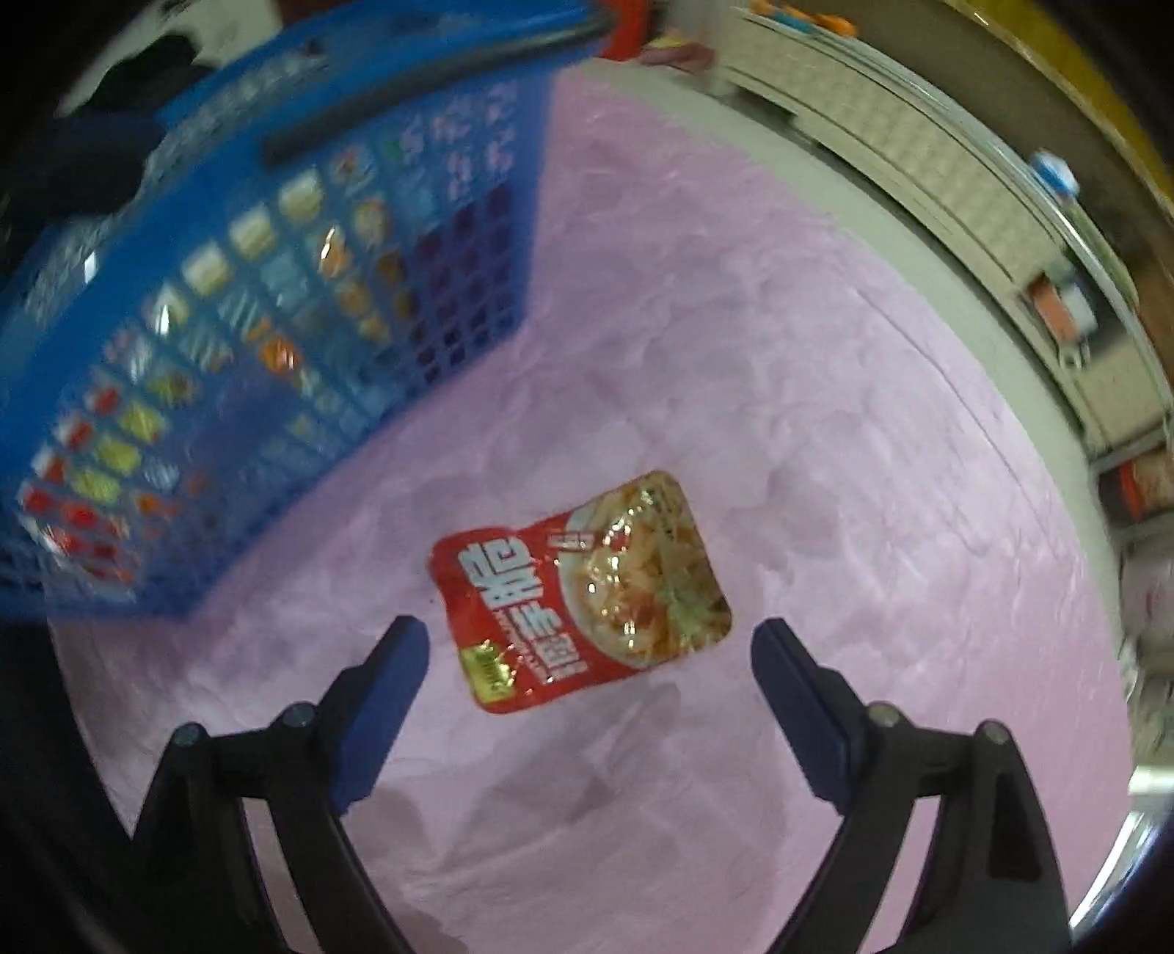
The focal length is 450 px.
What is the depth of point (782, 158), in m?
0.90
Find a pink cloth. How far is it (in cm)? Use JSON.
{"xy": [706, 332], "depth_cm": 17.9}
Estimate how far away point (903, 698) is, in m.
0.14
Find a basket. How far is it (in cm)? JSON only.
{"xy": [323, 240], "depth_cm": 8.4}
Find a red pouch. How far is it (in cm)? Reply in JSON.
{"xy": [564, 601], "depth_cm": 14.5}
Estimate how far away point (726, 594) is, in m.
0.15
